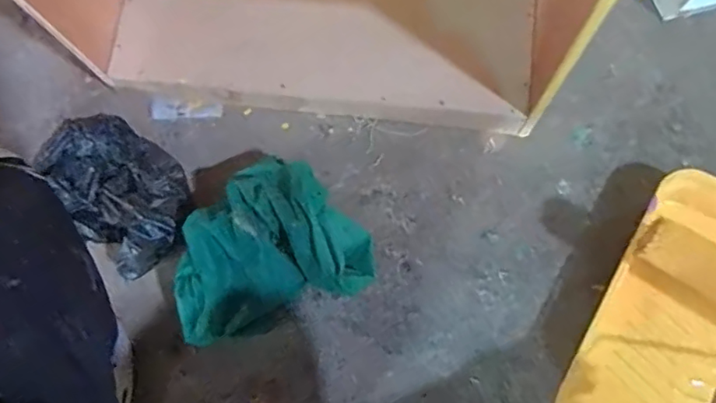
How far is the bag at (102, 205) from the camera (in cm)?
79.8
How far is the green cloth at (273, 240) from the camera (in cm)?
75.6
